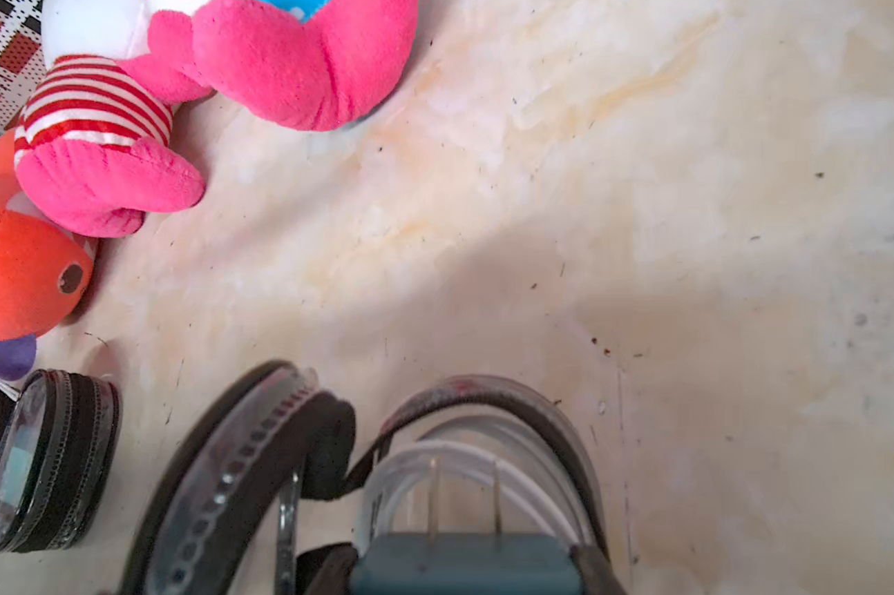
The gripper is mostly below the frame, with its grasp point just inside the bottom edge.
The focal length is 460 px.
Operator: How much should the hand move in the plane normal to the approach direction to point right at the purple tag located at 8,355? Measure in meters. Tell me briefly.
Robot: Move 0.317 m left and 0.073 m down.
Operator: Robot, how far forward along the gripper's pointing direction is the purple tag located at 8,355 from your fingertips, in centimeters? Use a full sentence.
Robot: The forward offset of the purple tag located at 8,355 from the gripper's fingertips along the tool axis is 21.4 cm.
